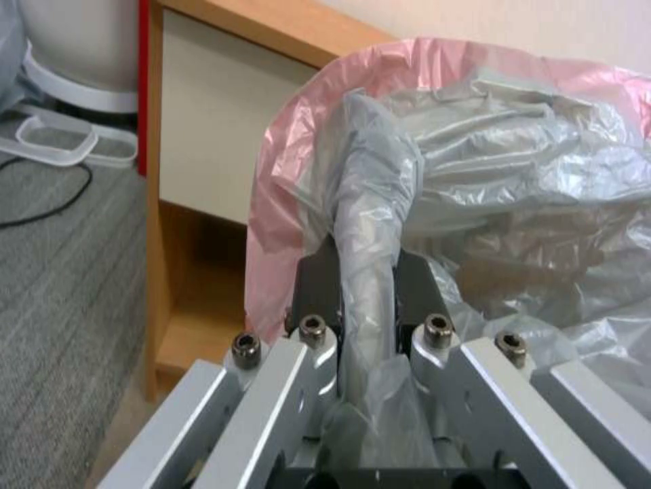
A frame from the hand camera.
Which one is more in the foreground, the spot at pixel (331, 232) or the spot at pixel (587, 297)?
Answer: The spot at pixel (331, 232).
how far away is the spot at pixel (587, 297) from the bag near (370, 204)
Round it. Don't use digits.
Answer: Twelve centimetres.
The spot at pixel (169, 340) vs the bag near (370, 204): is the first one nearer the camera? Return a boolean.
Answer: False
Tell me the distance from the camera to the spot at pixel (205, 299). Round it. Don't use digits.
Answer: Fifty-seven centimetres.
